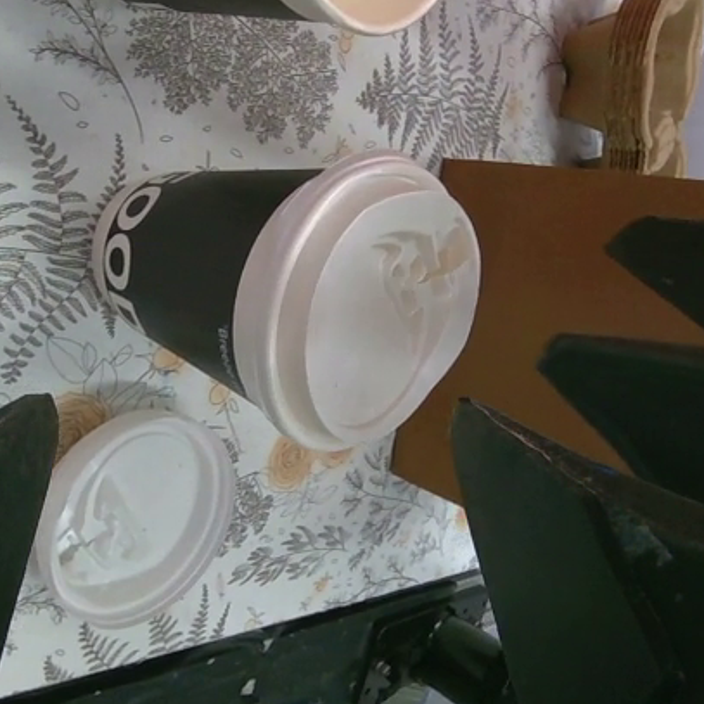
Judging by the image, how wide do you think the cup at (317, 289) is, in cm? 8.0 cm.
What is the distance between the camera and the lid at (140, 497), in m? 0.289 m.
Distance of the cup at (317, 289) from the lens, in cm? 17.4 cm.
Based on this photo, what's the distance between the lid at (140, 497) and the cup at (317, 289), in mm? 155 mm.
